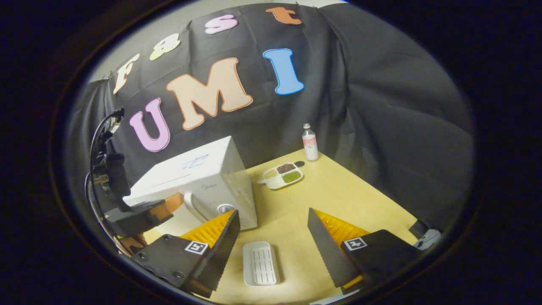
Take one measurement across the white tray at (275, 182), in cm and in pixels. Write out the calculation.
Real size ≈ 17.8 cm
Opposite edges: (260, 183), (299, 169)
Size in pixels = sqrt((299 - 260)^2 + (183 - 169)^2) = 41 px
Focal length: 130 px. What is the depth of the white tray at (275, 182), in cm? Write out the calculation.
Depth = focal length * real size / size in pixels = 130 * 17.8 / 41 = 56.4 cm
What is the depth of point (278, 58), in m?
0.495
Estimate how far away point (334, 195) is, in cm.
38.5
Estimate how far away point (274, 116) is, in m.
0.629
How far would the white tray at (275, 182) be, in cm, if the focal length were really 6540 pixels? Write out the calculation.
Depth = focal length * real size / size in pixels = 6540 * 17.8 / 41 = 2839.3 cm
